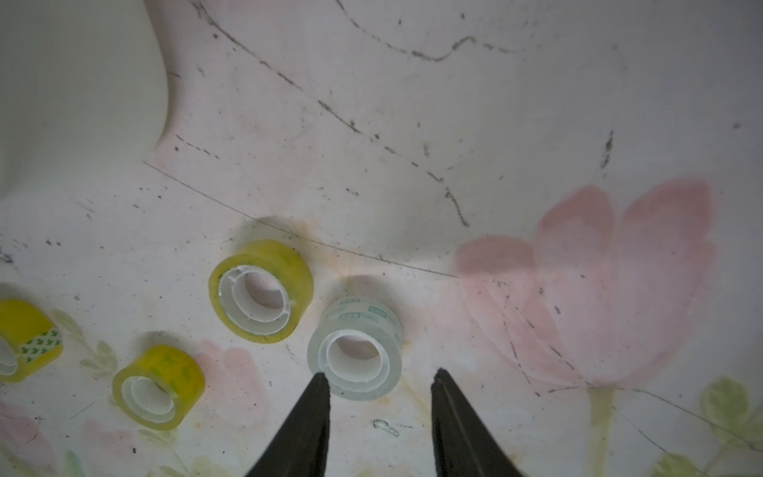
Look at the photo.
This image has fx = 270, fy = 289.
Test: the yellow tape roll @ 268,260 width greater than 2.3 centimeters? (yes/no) Yes.
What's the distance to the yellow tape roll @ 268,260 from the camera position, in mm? Close to 120 millimeters.
